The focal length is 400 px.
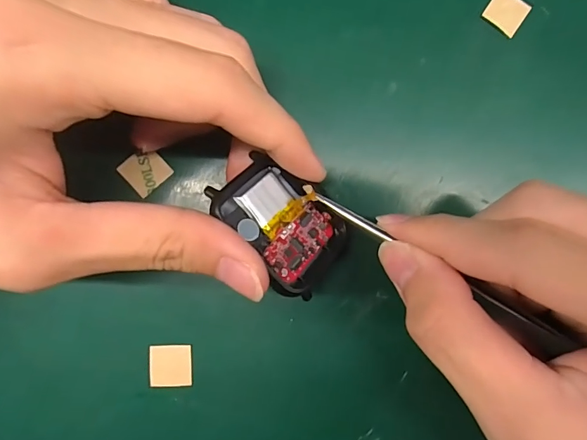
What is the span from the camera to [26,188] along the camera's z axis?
0.369 feet

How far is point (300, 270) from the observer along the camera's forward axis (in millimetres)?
139

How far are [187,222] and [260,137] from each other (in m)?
0.03

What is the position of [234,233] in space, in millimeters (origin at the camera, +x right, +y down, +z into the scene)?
(-17, 4, 122)

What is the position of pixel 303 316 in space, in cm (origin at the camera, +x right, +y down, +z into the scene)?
(0.4, 3.8, 15.8)

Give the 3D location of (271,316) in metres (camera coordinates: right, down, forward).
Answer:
(-0.008, 0.038, 0.159)

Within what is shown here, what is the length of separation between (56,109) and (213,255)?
0.171ft

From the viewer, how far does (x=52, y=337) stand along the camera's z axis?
16.2cm

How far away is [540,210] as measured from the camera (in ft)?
0.35

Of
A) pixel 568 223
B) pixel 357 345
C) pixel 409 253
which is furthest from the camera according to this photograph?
pixel 357 345

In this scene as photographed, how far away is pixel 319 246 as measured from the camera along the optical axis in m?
0.15

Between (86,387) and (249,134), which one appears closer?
(249,134)

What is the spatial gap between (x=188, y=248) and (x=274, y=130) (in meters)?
0.04

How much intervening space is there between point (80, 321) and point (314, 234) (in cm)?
9.4

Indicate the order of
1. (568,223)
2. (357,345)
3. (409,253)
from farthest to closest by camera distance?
(357,345) > (409,253) > (568,223)

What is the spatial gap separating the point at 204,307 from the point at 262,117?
0.08 m

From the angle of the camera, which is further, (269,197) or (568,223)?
(269,197)

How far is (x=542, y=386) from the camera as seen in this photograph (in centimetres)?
10.0

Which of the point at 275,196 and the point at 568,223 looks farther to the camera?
the point at 275,196

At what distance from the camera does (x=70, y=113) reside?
0.330ft

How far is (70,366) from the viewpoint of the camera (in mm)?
163

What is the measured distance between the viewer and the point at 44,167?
114mm

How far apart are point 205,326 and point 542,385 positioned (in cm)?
11.6
